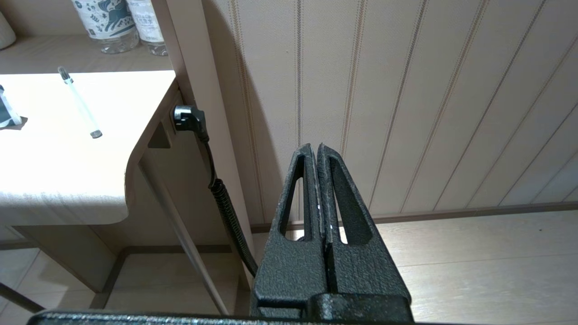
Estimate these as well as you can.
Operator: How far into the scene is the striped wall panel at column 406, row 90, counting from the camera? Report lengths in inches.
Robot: I'd say 33.3 in.
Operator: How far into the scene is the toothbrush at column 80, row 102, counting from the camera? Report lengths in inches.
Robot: I'd say 15.4 in.
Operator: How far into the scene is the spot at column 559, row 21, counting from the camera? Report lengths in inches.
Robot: I'd say 28.1 in.
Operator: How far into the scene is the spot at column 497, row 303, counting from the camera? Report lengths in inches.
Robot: I'd say 49.0 in.
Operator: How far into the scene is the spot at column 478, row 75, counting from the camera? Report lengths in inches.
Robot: I'd say 32.3 in.
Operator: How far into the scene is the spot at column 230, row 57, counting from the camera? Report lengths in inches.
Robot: I'd say 28.4 in.
